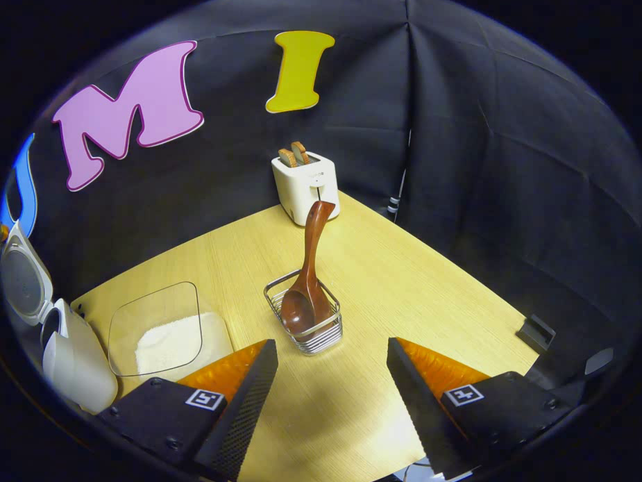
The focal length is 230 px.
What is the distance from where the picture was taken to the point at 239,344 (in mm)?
320

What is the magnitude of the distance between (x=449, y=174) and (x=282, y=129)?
20.03 inches

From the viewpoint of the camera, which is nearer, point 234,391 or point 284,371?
point 234,391

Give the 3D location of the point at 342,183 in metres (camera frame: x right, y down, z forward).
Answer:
(0.074, -0.227, 0.754)

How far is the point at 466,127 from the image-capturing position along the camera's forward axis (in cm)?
45.2

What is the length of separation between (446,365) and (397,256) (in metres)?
0.371

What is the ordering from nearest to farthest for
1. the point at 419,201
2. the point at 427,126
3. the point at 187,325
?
the point at 187,325 < the point at 427,126 < the point at 419,201

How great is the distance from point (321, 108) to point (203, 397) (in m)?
0.704

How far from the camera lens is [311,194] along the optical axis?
0.517 meters

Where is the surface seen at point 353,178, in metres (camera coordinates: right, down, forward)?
(0.113, -0.249, 0.746)

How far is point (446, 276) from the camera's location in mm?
381

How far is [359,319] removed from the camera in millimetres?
337

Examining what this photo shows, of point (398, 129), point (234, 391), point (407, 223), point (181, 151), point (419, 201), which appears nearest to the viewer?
point (234, 391)

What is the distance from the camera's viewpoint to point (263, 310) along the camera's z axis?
1.246ft

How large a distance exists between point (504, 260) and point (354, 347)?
555 mm

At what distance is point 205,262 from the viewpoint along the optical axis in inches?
20.13

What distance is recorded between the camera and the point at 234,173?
0.559m

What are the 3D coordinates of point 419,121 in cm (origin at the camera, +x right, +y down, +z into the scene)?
(30.5, -42.7, 56.1)

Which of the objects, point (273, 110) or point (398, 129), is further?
point (398, 129)

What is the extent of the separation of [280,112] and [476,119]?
0.534 meters

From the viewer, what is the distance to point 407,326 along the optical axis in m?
0.312

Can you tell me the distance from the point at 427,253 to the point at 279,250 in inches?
13.22

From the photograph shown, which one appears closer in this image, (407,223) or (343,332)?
(343,332)
